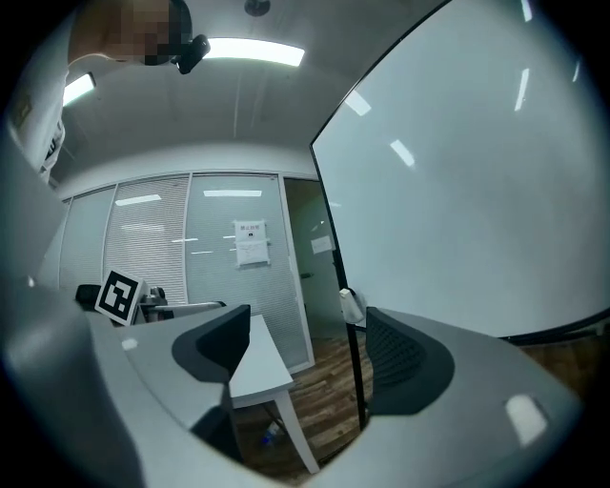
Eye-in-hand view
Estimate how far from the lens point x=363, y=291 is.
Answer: Around 47.2 cm.
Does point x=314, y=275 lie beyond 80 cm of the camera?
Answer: Yes
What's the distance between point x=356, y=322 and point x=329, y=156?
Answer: My estimate is 66.1 cm.
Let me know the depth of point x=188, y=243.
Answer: Estimated at 121.9 cm.
